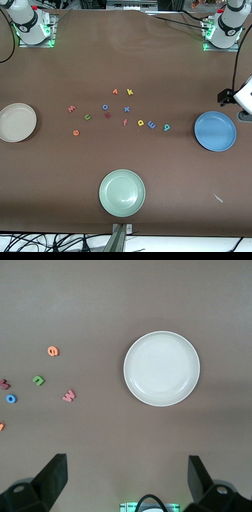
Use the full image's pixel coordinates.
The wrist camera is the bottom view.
Left/right offset of the empty beige plate @ (161, 368) with respect to the end effector?
0.065 metres right.
Robot, how far forward along the gripper's axis is the empty beige plate @ (161, 368) from your fingertips?
0.402 metres.
